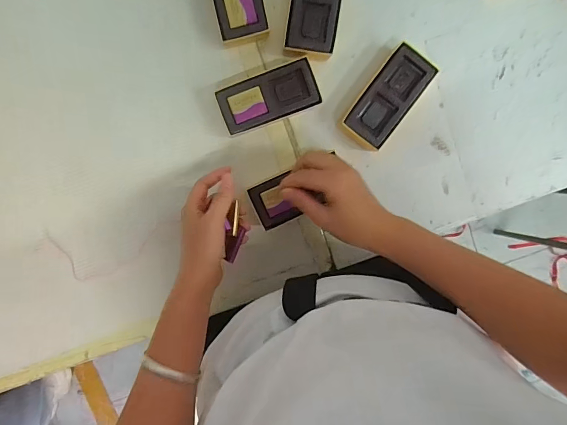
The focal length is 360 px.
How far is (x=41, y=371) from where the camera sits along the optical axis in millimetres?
465

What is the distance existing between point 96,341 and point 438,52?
0.56m

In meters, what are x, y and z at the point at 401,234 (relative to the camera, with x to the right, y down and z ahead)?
(0.109, 0.020, 0.352)

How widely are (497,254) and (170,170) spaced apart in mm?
1203

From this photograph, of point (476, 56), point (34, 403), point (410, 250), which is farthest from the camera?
point (34, 403)

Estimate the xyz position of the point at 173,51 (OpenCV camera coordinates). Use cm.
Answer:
(-13.1, -19.1, 40.9)

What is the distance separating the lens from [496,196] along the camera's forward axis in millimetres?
488

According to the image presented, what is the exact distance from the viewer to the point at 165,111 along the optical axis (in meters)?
0.42

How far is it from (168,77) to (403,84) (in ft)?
0.90

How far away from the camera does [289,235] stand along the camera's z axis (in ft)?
1.54

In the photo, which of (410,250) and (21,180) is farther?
(21,180)

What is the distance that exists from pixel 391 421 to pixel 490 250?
1.25 meters

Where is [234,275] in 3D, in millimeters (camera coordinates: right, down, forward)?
(-63, 79, 459)

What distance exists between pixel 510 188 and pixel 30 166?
60.3 cm

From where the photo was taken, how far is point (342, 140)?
45.6cm

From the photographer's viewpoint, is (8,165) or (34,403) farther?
(34,403)

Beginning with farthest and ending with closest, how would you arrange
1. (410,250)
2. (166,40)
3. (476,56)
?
(476,56) → (166,40) → (410,250)

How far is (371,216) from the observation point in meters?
0.35

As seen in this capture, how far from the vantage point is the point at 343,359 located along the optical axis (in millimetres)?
262

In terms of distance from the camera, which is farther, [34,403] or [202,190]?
[34,403]

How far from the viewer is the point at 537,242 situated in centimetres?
117.5

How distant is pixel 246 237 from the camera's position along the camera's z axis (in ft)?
1.26

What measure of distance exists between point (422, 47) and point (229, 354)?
41.4cm
